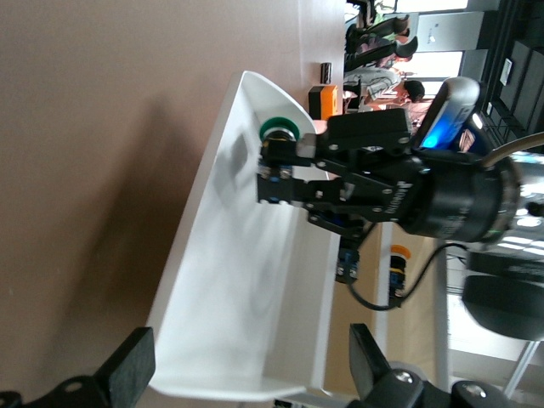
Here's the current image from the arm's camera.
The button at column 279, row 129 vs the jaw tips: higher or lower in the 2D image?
higher
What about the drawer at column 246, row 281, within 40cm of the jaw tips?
yep
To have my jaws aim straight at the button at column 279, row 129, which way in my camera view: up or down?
up
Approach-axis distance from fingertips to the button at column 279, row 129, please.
14.2cm
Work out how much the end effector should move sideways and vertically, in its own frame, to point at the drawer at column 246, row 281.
left: 2.0cm, down: 3.2cm
